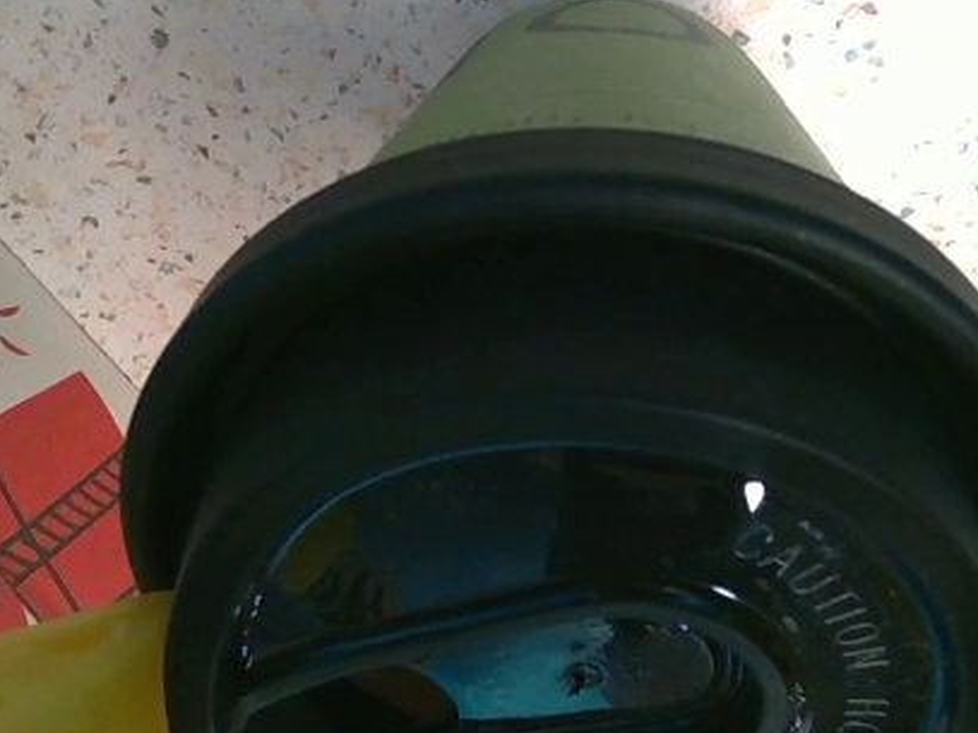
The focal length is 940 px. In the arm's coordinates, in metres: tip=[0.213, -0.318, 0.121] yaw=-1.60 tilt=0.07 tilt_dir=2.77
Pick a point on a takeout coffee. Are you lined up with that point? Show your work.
Takeout coffee: pixel (623, 130)
Where the gripper would land: (586, 640)
Error right in the image: about 0.003 m
Error up in the image: about 0.051 m
Image right, in the arm's axes = (cos(yaw), sin(yaw)) = (cos(-1.60), sin(-1.60)) = (-0.029, -1.000)
Image up, in the arm's axes = (-sin(yaw), cos(yaw)) = (1.000, -0.029)
Move = error right * image right + error up * image up = 0.003 * (-0.029, -1.000) + 0.051 * (1.000, -0.029) = (0.051, -0.004) m
Goal = tip + move = (0.213, -0.318) + (0.051, -0.004) = (0.264, -0.322) m
Distance to move = sqrt(0.051^2 + (-0.004)^2) = 0.051 m
Lined up (within 0.02 m)? 0.051 >= 0.02, so no
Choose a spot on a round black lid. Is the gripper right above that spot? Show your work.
Round black lid: pixel (599, 517)
Where the gripper would land: (586, 640)
Error right in the image: about 0.001 m
Error up in the image: about 0.027 m
Image right, in the arm's axes = (cos(yaw), sin(yaw)) = (cos(-1.60), sin(-1.60)) = (-0.029, -1.000)
Image up, in the arm's axes = (-sin(yaw), cos(yaw)) = (1.000, -0.029)
Move = error right * image right + error up * image up = 0.001 * (-0.029, -1.000) + 0.027 * (1.000, -0.029) = (0.027, -0.002) m
Goal = tip + move = (0.213, -0.318) + (0.027, -0.002) = (0.240, -0.320) m
Distance to move = sqrt(0.027^2 + (-0.002)^2) = 0.027 m
Lined up (within 0.02 m)? 0.027 >= 0.02, so no
